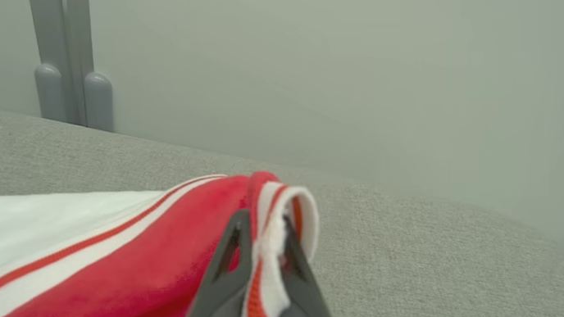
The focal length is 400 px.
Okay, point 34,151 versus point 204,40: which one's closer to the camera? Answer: point 34,151
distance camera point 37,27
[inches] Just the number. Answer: 20.7
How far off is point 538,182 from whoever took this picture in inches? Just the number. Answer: 27.4
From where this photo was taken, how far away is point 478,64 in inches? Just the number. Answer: 22.1
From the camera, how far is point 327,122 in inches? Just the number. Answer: 24.3
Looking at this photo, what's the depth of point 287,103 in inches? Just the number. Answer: 23.6
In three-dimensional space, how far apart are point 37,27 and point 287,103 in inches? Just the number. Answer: 14.1
